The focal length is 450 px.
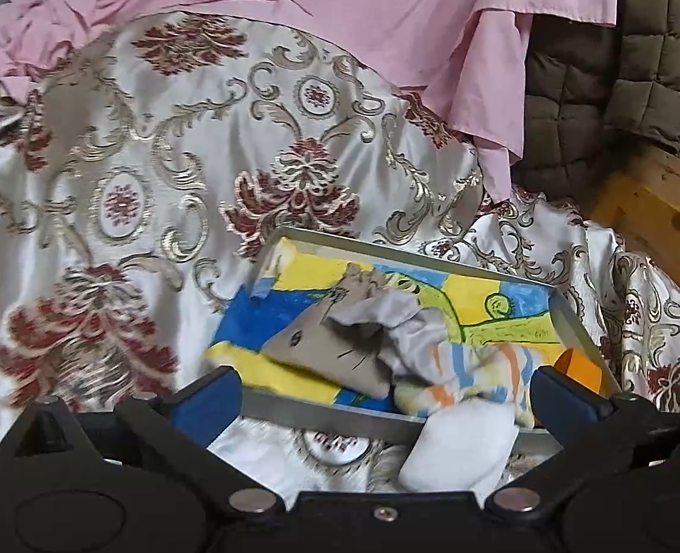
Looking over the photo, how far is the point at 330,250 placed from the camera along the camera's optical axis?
0.51m

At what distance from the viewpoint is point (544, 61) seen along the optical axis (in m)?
0.68

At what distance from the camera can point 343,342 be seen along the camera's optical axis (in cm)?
36.1

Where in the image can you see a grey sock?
(381, 323)

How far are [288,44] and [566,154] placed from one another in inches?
18.93

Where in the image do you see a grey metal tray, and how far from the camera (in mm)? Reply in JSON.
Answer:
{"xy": [574, 326], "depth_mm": 460}

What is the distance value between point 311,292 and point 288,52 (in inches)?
13.93

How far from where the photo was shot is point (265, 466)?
11.14 inches

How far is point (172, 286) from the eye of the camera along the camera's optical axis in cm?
40.1

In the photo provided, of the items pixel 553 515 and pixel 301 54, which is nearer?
pixel 553 515

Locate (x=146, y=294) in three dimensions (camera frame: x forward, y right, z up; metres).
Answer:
(0.361, -0.166, -0.016)

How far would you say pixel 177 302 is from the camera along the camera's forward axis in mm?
392

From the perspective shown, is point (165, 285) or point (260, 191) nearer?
point (165, 285)

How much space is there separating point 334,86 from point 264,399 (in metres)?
0.45

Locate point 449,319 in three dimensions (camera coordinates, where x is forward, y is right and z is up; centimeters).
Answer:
(47.0, 11.6, -4.6)

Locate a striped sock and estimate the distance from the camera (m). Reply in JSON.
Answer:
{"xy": [466, 377], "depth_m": 0.319}

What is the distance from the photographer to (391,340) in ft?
1.16

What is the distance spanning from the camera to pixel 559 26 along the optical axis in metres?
0.63

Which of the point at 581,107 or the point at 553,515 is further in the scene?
the point at 581,107

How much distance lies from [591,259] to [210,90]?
0.54 m

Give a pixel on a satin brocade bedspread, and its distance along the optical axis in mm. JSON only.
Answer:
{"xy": [98, 184], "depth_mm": 400}

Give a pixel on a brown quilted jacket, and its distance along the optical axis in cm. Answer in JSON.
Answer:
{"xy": [659, 45], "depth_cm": 50.6}
